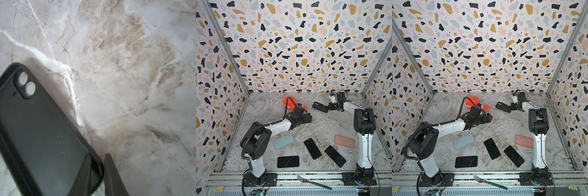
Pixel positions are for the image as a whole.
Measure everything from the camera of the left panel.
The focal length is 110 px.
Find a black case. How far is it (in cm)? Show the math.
Pixel: (38, 132)
Endpoints: (6, 164), (66, 116)
Apparent span = sqrt((66 - 6)^2 + (164 - 116)^2) = 77 px
True span: about 8.0 cm
Distance from the camera = focal length * true span / apparent span = 110 * 8.0 / 77 = 11.4 cm
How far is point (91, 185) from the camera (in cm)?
9.6
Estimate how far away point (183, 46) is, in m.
0.101
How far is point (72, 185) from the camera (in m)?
0.100
